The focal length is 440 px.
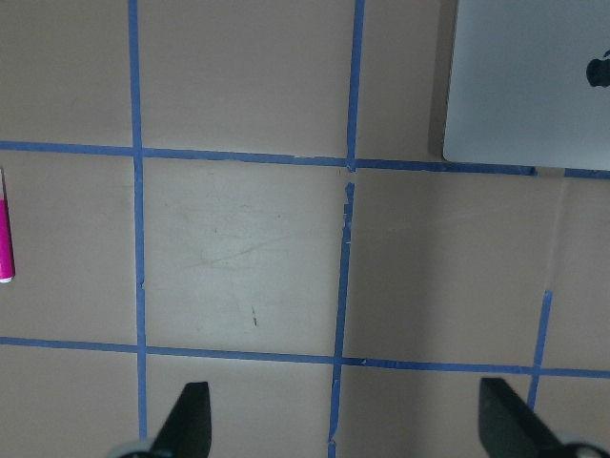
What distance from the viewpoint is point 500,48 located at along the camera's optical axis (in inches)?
18.11

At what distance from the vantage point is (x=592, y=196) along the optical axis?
0.494 meters

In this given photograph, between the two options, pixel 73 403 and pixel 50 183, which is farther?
pixel 73 403

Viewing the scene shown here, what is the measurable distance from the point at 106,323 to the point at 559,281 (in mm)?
540

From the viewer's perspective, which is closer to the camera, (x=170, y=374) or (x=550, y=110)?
(x=550, y=110)

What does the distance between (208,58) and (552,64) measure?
36.4 cm

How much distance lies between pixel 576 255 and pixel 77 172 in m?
0.578

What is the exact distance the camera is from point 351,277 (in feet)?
1.692

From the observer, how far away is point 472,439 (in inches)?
21.72

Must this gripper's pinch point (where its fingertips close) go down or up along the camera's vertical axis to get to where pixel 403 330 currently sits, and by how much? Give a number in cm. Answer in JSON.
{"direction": "down", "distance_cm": 6.4}

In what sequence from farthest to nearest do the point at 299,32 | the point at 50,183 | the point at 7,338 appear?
the point at 7,338
the point at 50,183
the point at 299,32

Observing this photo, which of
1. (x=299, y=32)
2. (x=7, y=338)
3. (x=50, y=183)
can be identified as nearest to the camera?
(x=299, y=32)

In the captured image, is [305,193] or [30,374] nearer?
[305,193]

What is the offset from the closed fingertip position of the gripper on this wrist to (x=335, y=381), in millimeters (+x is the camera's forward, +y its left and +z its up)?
(380, -21, -129)

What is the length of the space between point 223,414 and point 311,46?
17.65 inches

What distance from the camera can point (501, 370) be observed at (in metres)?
0.535

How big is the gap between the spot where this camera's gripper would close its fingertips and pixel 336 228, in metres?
0.350

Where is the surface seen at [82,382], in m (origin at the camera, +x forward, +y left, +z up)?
(0.548, 0.282, -0.192)

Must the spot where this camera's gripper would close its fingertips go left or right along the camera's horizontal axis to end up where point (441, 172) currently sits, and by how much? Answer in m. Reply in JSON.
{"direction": "right", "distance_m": 0.136}

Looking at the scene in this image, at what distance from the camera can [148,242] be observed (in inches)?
20.19

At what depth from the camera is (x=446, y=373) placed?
53.8cm

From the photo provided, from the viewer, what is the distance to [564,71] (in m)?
0.464

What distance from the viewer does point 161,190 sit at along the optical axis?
501 millimetres

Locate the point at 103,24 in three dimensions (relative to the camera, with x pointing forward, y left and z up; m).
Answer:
(0.468, 0.219, 0.217)

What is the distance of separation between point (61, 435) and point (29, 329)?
0.480ft

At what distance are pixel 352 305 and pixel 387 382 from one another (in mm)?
108

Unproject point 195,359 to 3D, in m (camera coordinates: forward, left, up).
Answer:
(0.539, 0.139, -0.160)
